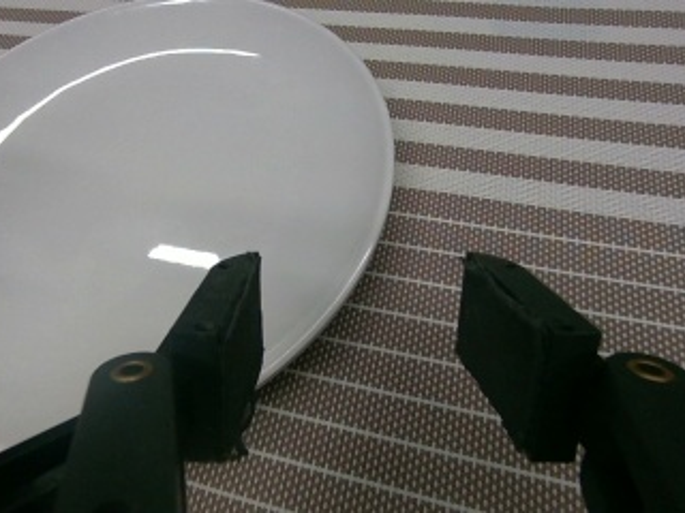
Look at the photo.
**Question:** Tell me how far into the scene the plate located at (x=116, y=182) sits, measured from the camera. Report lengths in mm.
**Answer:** 184 millimetres

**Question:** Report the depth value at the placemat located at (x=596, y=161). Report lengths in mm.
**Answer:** 174 millimetres

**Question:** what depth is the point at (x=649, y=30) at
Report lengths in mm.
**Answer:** 203 millimetres

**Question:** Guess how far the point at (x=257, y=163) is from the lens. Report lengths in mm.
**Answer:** 180 millimetres

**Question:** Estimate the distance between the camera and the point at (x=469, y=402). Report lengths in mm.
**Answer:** 138 millimetres

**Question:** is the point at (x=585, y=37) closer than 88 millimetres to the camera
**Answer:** no

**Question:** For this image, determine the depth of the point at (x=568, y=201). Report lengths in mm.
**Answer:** 167 millimetres

